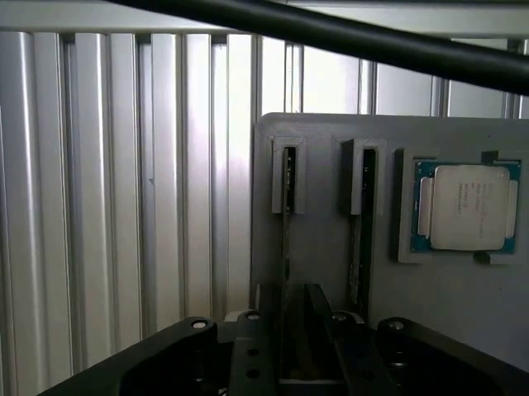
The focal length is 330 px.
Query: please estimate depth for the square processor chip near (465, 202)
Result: 6.2 in
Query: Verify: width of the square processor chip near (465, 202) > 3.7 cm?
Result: yes
